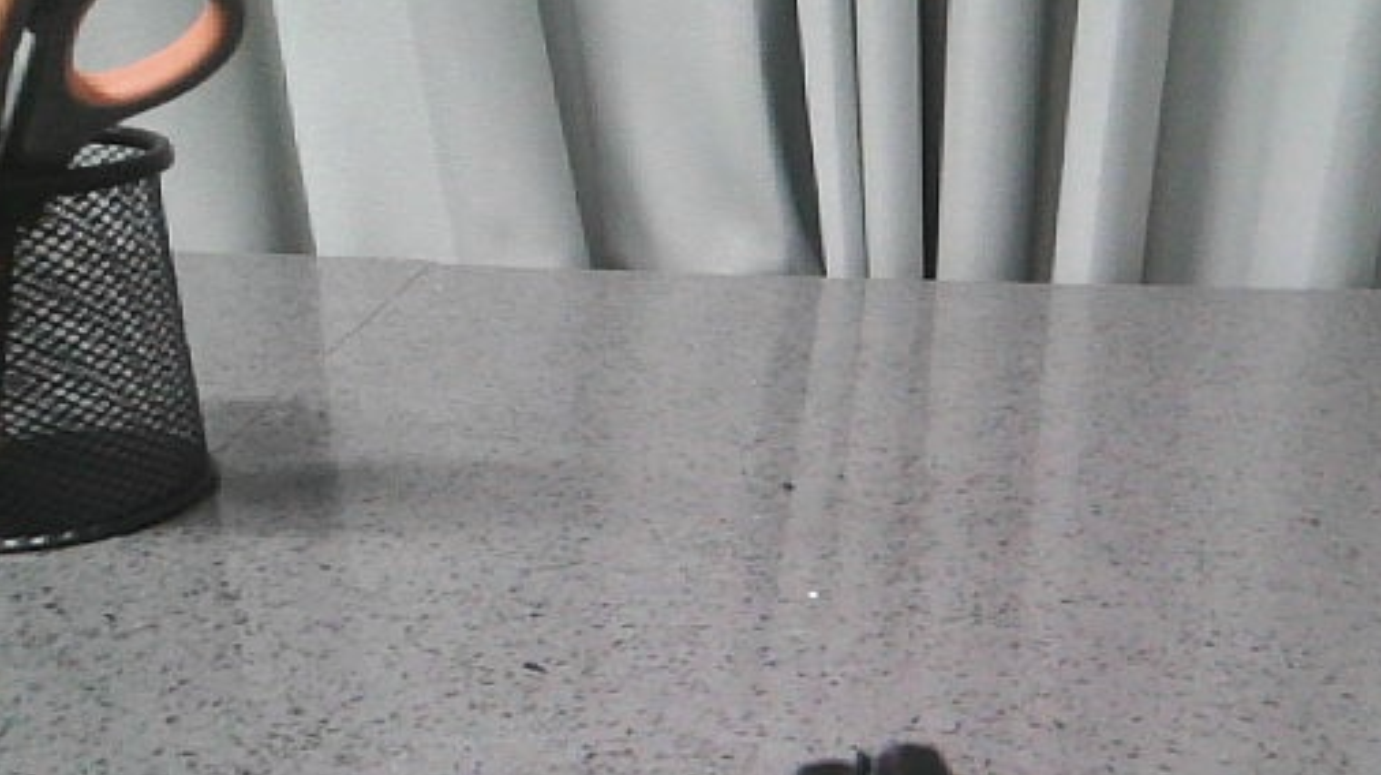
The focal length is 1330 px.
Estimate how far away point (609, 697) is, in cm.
30.0
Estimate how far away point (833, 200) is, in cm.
64.2
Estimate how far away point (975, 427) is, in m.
0.468
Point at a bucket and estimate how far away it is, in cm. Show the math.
Position in the image: (85, 342)
Edges: (58, 172), (106, 535)
Span in pixels = sqrt((106 - 58)^2 + (535 - 172)^2) = 366 px
Physical span ≈ 9.6 cm
Depth = focal length * physical span / span in pixels = 1330 * 9.6 / 366 = 34.9 cm
